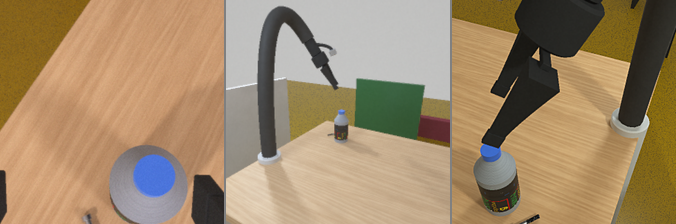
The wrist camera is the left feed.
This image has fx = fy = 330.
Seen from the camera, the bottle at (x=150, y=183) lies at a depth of 0.243 m.
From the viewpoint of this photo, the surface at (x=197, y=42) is 0.454 m away.
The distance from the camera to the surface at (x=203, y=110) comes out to 0.421 m.
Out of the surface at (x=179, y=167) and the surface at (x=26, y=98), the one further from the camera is the surface at (x=26, y=98).
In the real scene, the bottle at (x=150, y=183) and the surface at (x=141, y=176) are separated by 0.008 m, point to point.
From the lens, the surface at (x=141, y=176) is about 0.244 m away.
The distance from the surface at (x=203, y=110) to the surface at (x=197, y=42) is 0.099 m.
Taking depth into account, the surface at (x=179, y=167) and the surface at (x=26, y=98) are 0.230 m apart.
